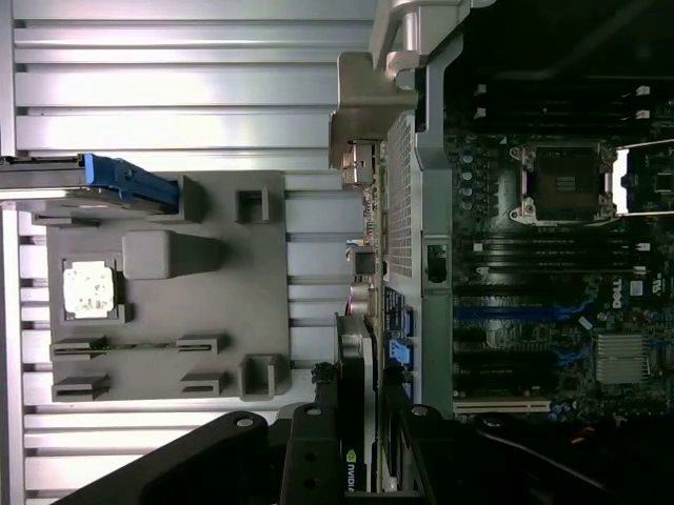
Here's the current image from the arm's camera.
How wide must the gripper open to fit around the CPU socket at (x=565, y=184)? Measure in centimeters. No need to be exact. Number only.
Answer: 8
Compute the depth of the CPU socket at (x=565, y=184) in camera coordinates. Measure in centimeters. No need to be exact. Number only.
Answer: 37
